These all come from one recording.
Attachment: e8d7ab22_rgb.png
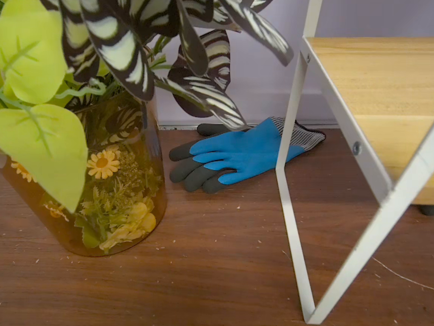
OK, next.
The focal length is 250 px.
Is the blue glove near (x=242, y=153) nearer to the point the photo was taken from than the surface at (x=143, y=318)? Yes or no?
No.
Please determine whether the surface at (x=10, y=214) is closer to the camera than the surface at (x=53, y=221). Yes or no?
No.
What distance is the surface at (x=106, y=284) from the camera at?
9.6 inches.
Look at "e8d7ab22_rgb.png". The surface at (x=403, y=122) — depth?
6.2 inches.
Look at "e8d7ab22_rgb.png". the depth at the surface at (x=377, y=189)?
5.2 inches.
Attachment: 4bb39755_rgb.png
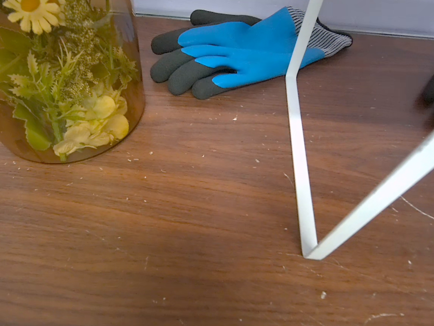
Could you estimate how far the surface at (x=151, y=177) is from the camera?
8.6 inches.
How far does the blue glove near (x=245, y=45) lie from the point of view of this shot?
12.0 inches.
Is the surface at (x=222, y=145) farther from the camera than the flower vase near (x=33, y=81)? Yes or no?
Yes.
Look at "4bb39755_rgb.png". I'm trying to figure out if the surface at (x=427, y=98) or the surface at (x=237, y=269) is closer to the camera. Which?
The surface at (x=237, y=269).
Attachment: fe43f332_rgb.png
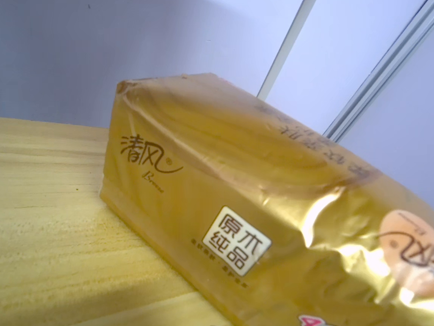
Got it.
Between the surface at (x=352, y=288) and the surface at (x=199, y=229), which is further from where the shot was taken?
The surface at (x=199, y=229).
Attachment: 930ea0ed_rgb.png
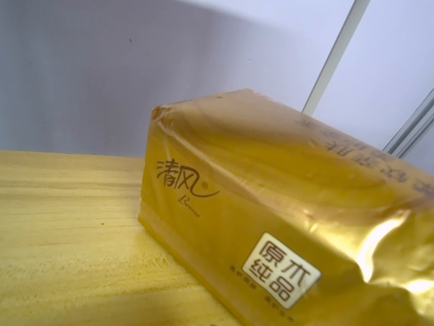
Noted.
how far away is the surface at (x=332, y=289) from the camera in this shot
3.4 inches.
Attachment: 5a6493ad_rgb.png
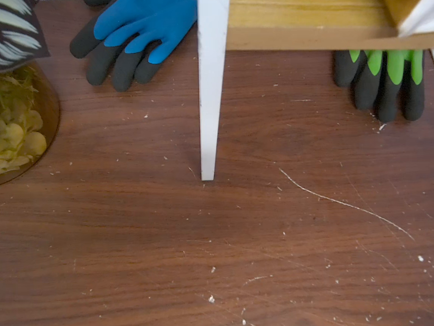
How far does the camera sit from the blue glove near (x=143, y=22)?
11.7 inches.
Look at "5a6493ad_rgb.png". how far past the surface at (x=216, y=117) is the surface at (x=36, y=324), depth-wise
1.2 inches.
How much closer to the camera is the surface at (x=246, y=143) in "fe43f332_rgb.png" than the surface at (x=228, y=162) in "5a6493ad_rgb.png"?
6.2 inches.
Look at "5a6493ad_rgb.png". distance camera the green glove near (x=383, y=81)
11.8 inches.
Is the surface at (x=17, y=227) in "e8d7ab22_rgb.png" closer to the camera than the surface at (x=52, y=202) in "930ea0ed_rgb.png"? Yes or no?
No.
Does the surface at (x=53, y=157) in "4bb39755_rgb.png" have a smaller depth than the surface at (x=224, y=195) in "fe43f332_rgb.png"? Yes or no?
No.
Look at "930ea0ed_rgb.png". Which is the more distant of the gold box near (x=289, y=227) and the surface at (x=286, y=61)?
The surface at (x=286, y=61).
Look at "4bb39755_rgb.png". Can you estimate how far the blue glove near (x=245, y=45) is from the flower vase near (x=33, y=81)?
8.6 inches.
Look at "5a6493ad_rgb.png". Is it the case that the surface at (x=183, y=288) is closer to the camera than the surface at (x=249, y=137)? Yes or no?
Yes.
